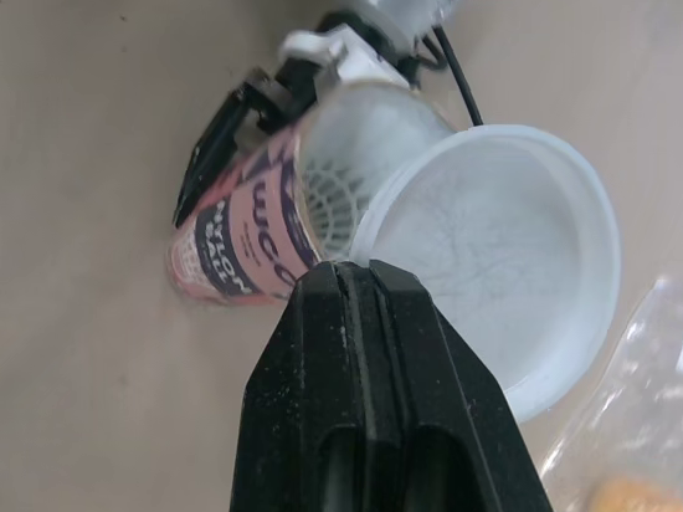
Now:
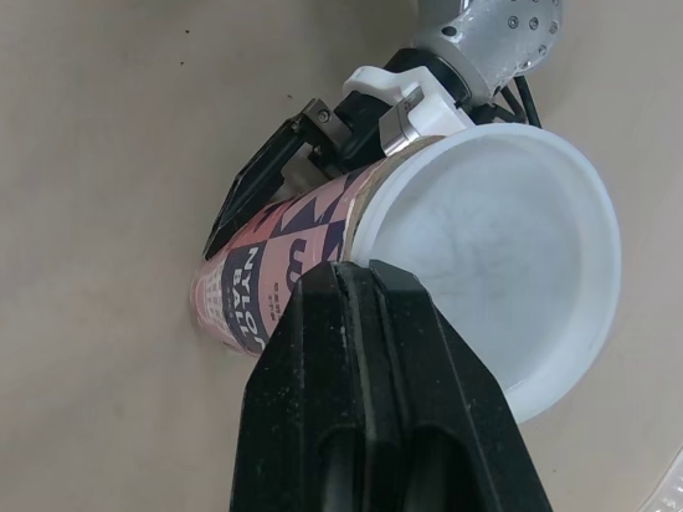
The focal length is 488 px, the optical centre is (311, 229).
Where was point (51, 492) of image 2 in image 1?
[71, 456]
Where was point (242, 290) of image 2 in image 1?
[216, 239]
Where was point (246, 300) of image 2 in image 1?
[221, 247]
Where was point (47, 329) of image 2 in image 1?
[40, 313]
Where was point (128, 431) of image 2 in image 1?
[130, 393]
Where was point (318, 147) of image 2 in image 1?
[264, 111]
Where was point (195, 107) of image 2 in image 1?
[142, 91]
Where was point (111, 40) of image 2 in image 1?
[52, 38]
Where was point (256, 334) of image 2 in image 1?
[234, 276]
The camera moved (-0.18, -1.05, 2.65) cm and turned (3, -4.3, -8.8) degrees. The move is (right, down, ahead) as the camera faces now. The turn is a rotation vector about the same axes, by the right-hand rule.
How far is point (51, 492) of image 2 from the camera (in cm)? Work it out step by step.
Same point in image 1: (71, 456)
Lens distortion: small
With the camera's turn undone = (71, 456) rotated by (-3, 4.3, 8.8) degrees = (77, 442)
Shift in y = 442 - 492 = -50 px
Pixels from centre = 442 - 229 = 213 px
Depth = (focal length * move down - pixels from centre * move ahead) / shift = (488 * (-1.05) - 213 * 2.65) / (-50) = (-512.4 - 564.45) / (-50) = -1076.85 / (-50) = 21.5 cm
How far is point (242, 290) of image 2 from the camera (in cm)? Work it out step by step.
Same point in image 1: (216, 239)
Lens distortion: small
With the camera's turn undone = (216, 239) rotated by (-3, 4.3, 8.8) degrees = (251, 253)
Shift in y = 253 - 290 = -37 px
Pixels from centre = 253 - 229 = 24 px
Depth = (focal length * move down - pixels from centre * move ahead) / shift = (488 * (-1.05) - 24 * 2.65) / (-37) = (-512.4 - 63.6) / (-37) = -576 / (-37) = 15.6 cm
